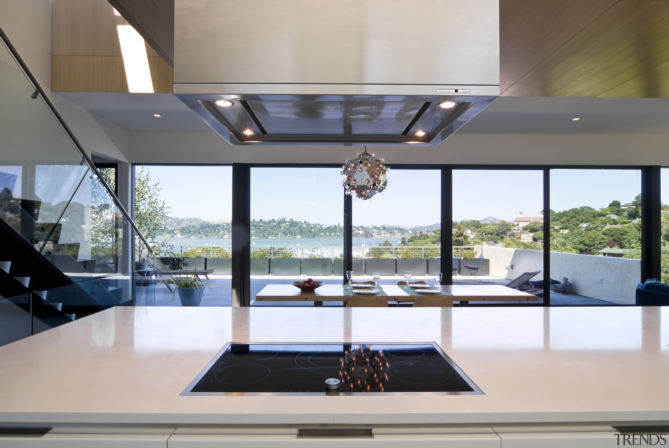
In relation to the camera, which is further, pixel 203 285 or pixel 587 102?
pixel 203 285

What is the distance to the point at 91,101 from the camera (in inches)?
171

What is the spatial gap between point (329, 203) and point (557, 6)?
4.63 metres

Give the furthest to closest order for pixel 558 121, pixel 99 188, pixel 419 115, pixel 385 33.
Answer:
pixel 558 121 > pixel 99 188 > pixel 419 115 > pixel 385 33

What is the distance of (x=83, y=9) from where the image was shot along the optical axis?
388 centimetres

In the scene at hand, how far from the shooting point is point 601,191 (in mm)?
5871

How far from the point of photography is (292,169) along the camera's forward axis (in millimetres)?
5805

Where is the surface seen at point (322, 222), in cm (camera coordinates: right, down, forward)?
(-17, -2, 582)

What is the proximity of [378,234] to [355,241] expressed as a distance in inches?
14.1

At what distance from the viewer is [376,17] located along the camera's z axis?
4.12 feet

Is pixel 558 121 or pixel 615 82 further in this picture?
pixel 558 121

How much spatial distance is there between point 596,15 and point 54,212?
3636 mm

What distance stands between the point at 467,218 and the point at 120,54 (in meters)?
4.86

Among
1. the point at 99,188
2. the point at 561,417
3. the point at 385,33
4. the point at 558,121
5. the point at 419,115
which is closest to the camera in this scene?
the point at 561,417

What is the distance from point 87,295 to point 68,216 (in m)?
0.70

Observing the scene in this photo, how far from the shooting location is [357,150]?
5.80 m

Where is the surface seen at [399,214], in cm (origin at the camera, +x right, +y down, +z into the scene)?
(98, -15, 581)

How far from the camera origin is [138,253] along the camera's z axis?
16.0ft

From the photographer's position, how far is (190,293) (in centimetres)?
526

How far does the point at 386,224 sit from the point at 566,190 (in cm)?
279

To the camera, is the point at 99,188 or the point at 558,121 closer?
the point at 99,188

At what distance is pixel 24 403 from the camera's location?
3.11ft

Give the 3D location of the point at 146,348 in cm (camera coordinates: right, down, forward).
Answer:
(-67, 44, 138)
